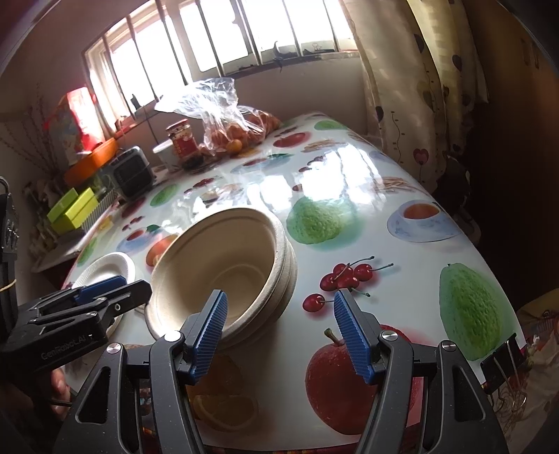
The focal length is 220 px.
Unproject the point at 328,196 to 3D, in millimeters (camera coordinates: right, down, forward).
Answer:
(65, -54, 275)

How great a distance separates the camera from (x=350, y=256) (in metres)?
0.197

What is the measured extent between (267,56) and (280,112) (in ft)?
0.774

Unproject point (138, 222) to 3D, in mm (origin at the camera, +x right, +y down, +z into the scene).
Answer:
(-297, -32, 388)

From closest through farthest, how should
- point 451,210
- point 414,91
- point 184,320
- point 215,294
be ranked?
point 215,294 → point 184,320 → point 414,91 → point 451,210

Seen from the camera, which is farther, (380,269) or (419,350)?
(380,269)

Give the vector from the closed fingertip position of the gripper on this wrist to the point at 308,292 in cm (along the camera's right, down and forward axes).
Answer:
(2.5, 1.1, 5.5)

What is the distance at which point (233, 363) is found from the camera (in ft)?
0.494

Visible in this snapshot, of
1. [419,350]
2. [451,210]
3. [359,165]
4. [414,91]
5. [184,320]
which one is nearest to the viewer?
[419,350]

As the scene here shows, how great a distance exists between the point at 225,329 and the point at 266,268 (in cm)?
7.9

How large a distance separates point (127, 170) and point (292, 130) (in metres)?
0.465

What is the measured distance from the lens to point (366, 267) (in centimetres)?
18.2

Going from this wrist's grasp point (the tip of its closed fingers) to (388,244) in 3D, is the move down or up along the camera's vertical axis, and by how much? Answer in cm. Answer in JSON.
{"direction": "up", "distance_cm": 3.0}

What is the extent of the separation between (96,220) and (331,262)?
2.518 feet

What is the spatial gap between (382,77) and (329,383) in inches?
23.34

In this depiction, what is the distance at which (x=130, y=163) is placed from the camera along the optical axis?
456mm

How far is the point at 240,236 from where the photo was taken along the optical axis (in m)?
0.194

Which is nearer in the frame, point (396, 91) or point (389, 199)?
point (389, 199)

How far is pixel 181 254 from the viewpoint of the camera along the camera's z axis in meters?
0.193

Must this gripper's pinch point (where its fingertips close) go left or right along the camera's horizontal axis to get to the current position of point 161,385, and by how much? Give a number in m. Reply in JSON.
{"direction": "left", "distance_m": 0.038}

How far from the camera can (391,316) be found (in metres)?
0.143

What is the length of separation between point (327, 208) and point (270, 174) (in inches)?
6.08

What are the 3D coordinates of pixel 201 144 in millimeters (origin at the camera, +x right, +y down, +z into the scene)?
(-218, -263, 541)

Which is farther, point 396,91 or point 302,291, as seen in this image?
point 396,91

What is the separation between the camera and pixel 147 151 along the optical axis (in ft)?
2.406

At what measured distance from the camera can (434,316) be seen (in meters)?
0.127

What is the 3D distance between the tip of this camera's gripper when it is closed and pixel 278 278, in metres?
0.015
